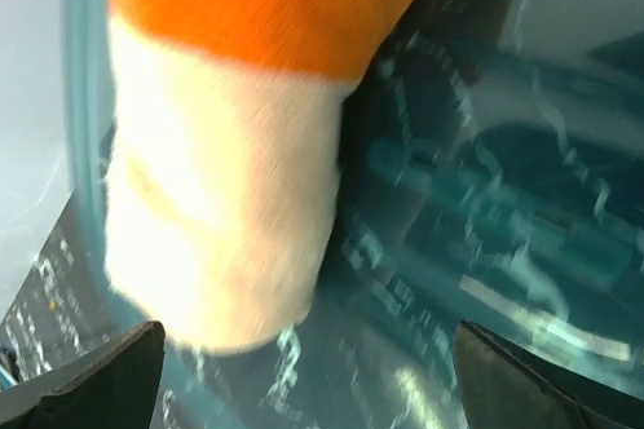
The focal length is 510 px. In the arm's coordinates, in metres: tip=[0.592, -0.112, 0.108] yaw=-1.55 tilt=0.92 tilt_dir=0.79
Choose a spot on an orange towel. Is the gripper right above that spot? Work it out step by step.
Orange towel: pixel (243, 48)
Where the gripper would land: (453, 271)
Gap right in the image ~ -0.033 m
Gap up in the image ~ 0.083 m
Image right, in the arm's axes = (cos(yaw), sin(yaw)) = (cos(-1.55), sin(-1.55)) = (0.021, -1.000)
Image up, in the arm's axes = (-sin(yaw), cos(yaw)) = (1.000, 0.021)
Move = gap right * image right + gap up * image up = -0.033 * (0.021, -1.000) + 0.083 * (1.000, 0.021) = (0.082, 0.035) m
Target = tip + move = (0.592, -0.112) + (0.082, 0.035) = (0.674, -0.077) m
Distance to move = sqrt(0.082**2 + 0.035**2) = 0.089 m
Lined up (within 0.02 m)? 0.089 >= 0.02, so no
